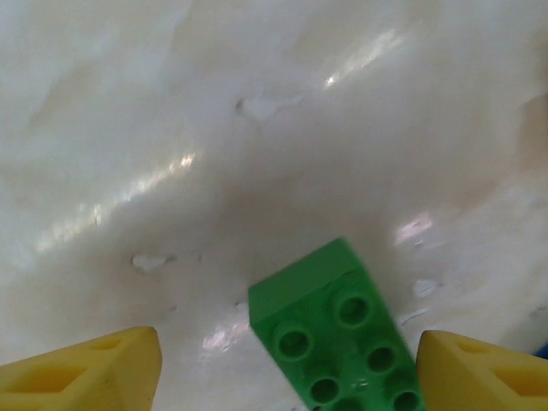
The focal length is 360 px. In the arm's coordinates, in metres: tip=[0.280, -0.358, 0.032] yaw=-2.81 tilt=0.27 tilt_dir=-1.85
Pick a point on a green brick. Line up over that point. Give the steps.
Green brick: pixel (319, 315)
Where the gripper would land: (288, 347)
Offset right in the picture ≈ 0.006 m
Offset up in the picture ≈ 0.013 m
Picture right, in the arm's axes = (cos(yaw), sin(yaw)) = (cos(-2.81), sin(-2.81)) = (-0.946, -0.326)
Picture up, in the arm's axes = (-sin(yaw), cos(yaw)) = (0.326, -0.946)
Move = offset right × picture right + offset up × picture up = 0.006 × (-0.946, -0.326) + 0.013 × (0.326, -0.946) = (-0.001, -0.014) m
Goal = tip + move = (0.280, -0.358) + (-0.001, -0.014) = (0.279, -0.372) m
Distance to move = √((-0.001)² + (-0.014)²) = 0.014 m
Lined up already (within 0.02 m)? 0.014 < 0.02, so yes
